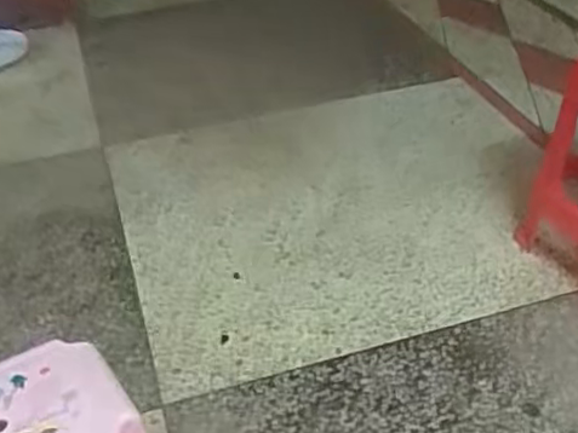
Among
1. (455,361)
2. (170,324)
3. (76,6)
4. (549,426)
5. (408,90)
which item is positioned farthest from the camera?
(76,6)

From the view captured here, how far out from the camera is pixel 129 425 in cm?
114.6

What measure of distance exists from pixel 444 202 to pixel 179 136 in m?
0.715

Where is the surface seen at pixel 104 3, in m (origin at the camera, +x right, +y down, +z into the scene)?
(-0.616, -0.718, 2.696)

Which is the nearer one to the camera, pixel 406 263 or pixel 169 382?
pixel 169 382

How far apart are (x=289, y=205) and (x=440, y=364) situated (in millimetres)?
573

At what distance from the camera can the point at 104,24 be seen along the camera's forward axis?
8.329 feet

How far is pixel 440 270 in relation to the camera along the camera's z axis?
1.662 meters

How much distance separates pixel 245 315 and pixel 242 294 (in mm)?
55

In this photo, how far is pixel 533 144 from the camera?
7.115 feet

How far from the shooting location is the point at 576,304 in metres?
1.530

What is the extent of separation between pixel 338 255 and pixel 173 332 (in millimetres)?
387

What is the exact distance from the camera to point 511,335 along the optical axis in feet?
4.864

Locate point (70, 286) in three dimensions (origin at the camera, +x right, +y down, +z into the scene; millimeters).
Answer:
(-466, 150, 1721)

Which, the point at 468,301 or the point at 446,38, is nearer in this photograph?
the point at 468,301

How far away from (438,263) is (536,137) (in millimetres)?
717

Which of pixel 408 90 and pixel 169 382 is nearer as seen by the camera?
pixel 169 382

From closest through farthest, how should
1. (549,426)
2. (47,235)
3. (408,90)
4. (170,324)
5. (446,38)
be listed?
(549,426)
(170,324)
(47,235)
(408,90)
(446,38)

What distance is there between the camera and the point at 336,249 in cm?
172.4

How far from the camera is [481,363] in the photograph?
1.426 metres

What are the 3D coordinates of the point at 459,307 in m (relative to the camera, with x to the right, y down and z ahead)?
(0.345, 0.185, 1.567)

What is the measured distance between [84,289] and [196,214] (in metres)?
0.291

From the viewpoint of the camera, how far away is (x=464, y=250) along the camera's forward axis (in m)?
1.710
